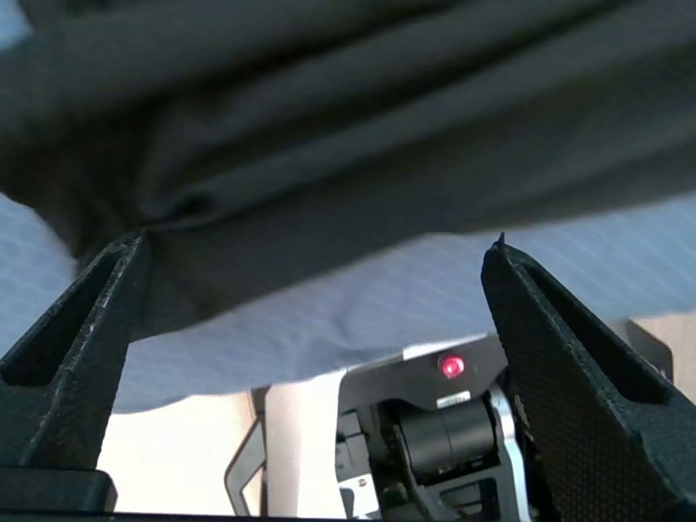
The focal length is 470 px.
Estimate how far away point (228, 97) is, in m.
0.118
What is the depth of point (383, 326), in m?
0.183
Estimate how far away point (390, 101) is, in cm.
12.2
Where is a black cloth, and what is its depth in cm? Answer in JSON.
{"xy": [286, 131], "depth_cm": 12.2}
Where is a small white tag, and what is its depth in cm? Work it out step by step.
Location: (454, 399)
Edges: (436, 404), (469, 394)
Span in pixels = sqrt((469 - 436)^2 + (404 - 394)^2) = 34 px
Actual span ≈ 4.1 cm
Depth = focal length * actual span / span in pixels = 470 * 4.1 / 34 = 56.7 cm
